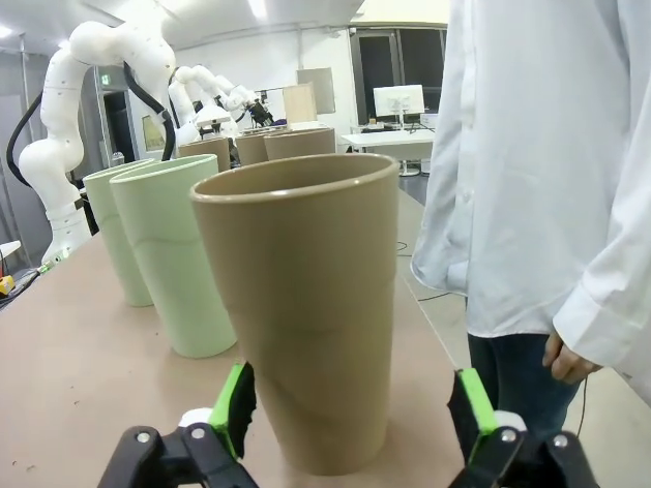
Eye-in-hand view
Which is closer to the camera if you compare point <13, 285> and point <397, 8>?
(1) point <13, 285>
(2) point <397, 8>
Answer:
(1)
What's the camera's distance to point <531, 416>?
(1) 85 centimetres
(2) 49 centimetres
Answer:
(2)
Identify whichever of point <45, 170> and point <241, 474> lies farther from the camera.
(1) point <241, 474>
(2) point <45, 170>
Answer:
(2)
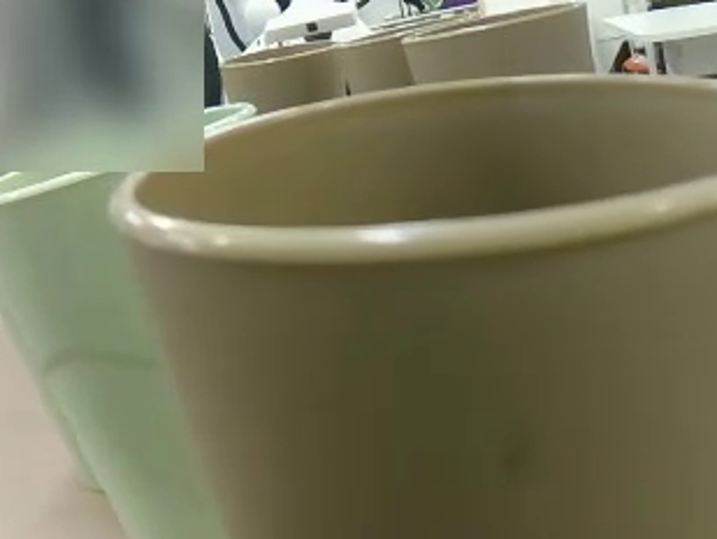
Which is closer to the camera if you compare point <272, 61> and point <49, 484>?
(1) point <49, 484>
(2) point <272, 61>
Answer:
(1)
What's the camera's distance to point <272, 298>?
(1) 14 centimetres
(2) 6 centimetres
(3) 22 centimetres
(4) 9 centimetres
Answer:
(2)
Identify whichever of point <611, 168> and point <425, 403> lies farther from the camera.
(1) point <611, 168>
(2) point <425, 403>
Answer:
(1)
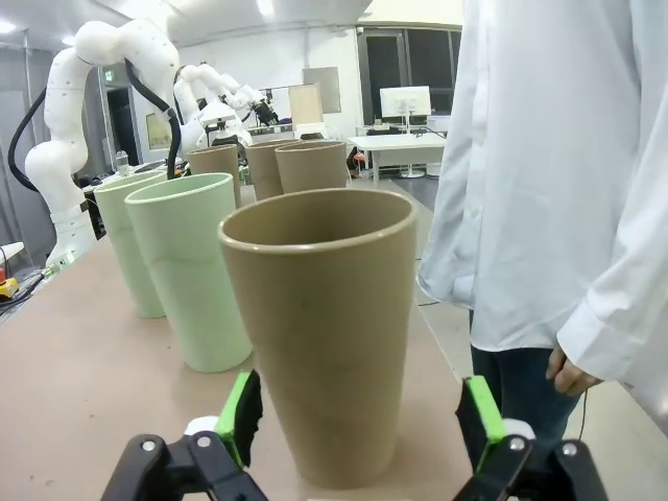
Which is closer to the camera if you compare point <182, 286> and point <603, 436>?
(1) point <182, 286>
(2) point <603, 436>
Answer:
(1)
What's the camera's distance to point <243, 74>?
(1) 502 centimetres
(2) 262 centimetres
Answer:
(1)
Identify whichever of point <223, 19> and point <394, 40> lies farther from the camera.
(1) point <394, 40>
(2) point <223, 19>
Answer:
(1)
